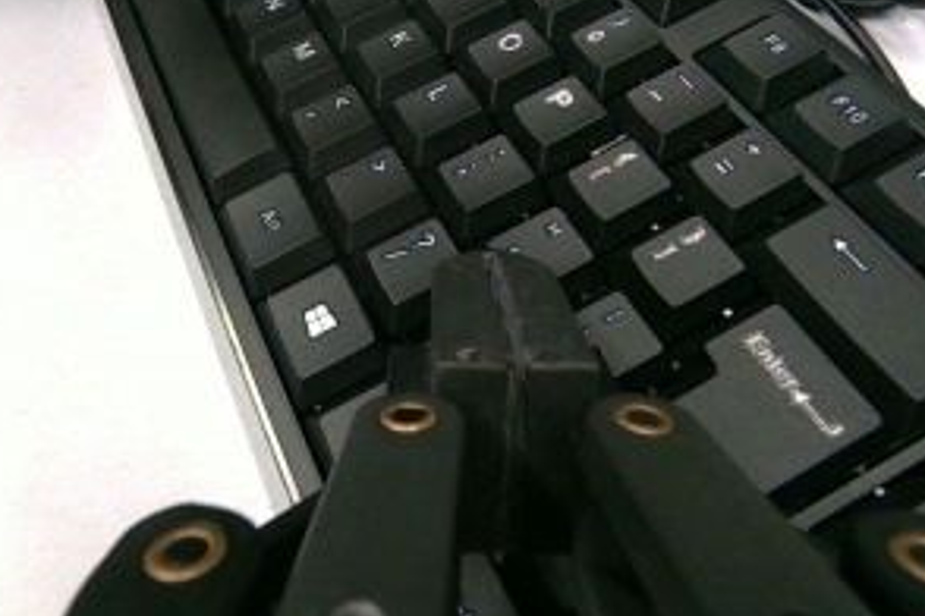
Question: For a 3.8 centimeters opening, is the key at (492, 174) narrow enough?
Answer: yes

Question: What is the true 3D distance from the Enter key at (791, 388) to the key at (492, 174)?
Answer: ~59 millimeters

